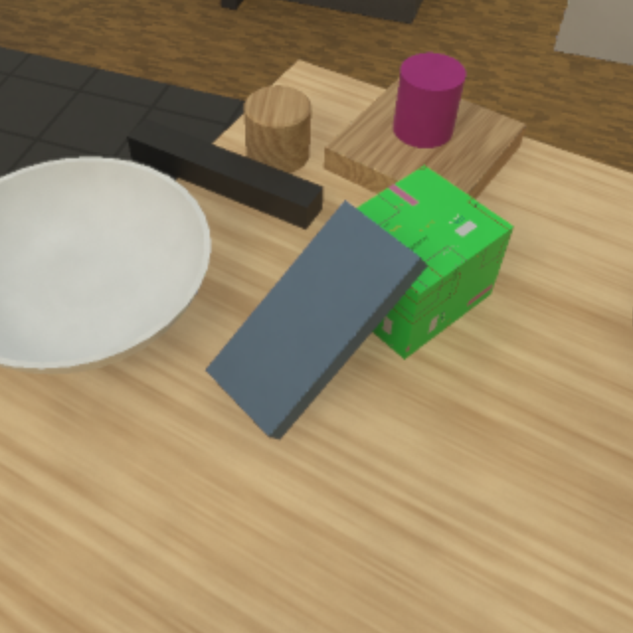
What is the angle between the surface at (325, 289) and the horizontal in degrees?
34°
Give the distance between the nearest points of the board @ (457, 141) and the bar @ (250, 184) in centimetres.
2.8 centimetres
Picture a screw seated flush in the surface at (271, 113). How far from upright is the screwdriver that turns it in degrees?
1°
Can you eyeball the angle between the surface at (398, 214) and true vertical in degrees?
90°
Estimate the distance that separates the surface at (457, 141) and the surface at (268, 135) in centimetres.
10.7 centimetres
